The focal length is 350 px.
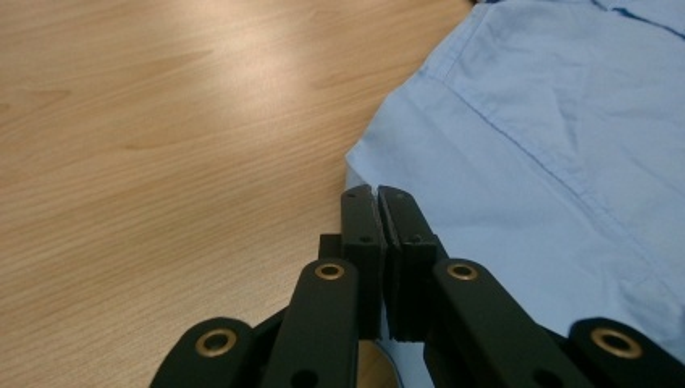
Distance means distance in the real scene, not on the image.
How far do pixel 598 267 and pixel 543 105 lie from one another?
0.10m

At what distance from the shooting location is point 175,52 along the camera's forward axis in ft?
0.68

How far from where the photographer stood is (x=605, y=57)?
215mm

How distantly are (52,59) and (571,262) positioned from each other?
27.4 cm

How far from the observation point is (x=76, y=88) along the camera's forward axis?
0.18 m

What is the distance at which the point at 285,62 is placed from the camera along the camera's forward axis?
205 millimetres

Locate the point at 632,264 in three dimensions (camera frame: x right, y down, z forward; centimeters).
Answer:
(10.9, 2.6, 13.1)

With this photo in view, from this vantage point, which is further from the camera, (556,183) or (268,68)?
(268,68)

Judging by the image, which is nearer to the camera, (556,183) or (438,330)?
(438,330)

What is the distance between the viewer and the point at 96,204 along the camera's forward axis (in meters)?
0.14

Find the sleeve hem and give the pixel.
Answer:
(361,178)

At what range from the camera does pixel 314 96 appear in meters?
0.19

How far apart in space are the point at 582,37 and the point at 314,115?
0.606 ft

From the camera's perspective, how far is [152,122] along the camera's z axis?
172 mm

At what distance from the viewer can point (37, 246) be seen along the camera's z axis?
0.13 meters

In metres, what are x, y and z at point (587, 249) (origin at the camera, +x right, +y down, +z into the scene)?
(0.088, 0.020, 0.125)

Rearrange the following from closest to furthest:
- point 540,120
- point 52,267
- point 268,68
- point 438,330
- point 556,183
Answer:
point 438,330 → point 52,267 → point 556,183 → point 540,120 → point 268,68

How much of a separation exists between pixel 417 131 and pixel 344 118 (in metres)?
0.04
